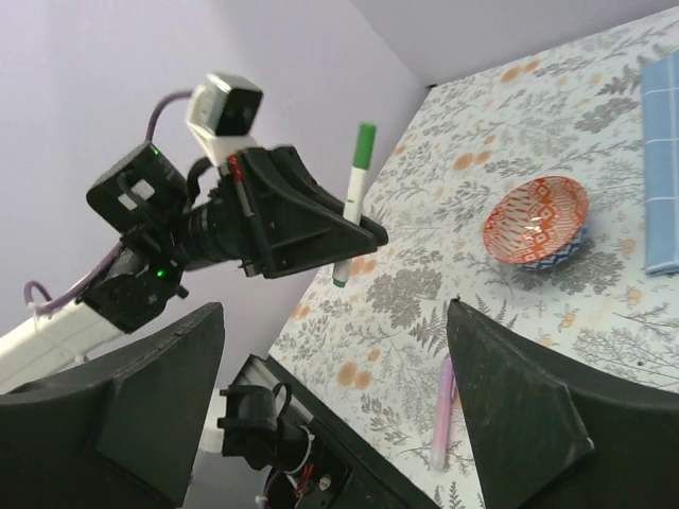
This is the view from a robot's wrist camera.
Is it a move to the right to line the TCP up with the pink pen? yes
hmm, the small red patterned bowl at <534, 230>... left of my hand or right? right
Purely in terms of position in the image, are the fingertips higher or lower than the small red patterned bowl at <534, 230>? lower
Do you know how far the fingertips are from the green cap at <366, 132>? ~161 millimetres
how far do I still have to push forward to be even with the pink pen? ~107 millimetres
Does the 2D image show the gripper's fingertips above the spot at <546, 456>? yes
